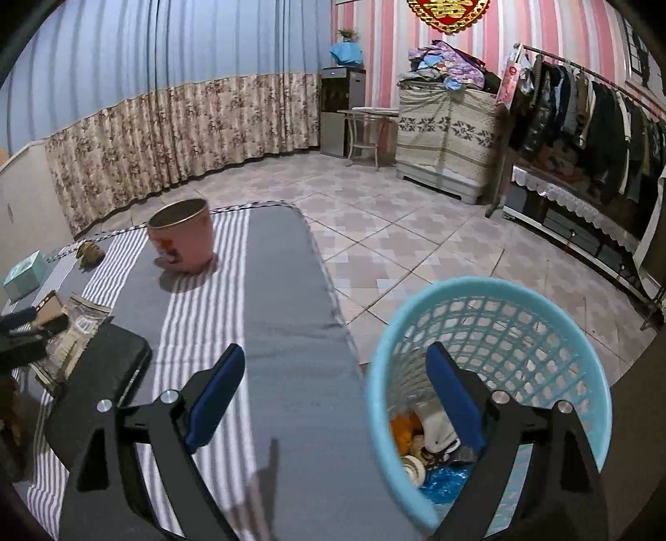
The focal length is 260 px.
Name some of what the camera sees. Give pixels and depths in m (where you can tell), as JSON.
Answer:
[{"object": "light blue mesh basket", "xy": [491, 291]}, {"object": "tiled floor", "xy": [396, 233], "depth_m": 1.288}]

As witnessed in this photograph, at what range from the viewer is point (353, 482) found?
0.115m

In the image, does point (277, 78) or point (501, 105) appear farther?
point (277, 78)

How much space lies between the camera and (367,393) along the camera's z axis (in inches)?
5.91

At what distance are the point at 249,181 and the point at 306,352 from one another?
6.660 feet

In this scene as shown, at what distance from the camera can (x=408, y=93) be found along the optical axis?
1551 mm

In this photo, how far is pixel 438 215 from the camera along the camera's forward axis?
1489 mm

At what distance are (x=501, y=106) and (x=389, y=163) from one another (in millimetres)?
1330

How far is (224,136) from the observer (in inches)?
80.96

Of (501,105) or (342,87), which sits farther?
(342,87)

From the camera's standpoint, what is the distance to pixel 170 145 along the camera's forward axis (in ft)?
5.568

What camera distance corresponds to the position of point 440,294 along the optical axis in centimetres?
22.5

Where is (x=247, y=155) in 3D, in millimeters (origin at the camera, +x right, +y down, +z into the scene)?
(-886, -1214, 2341)

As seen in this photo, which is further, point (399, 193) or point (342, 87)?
point (342, 87)

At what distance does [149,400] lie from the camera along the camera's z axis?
0.144 metres

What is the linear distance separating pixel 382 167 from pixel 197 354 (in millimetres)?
2450

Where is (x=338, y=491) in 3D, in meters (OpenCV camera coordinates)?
(0.002, 0.128, 0.110)

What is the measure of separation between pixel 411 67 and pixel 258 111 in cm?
151.6
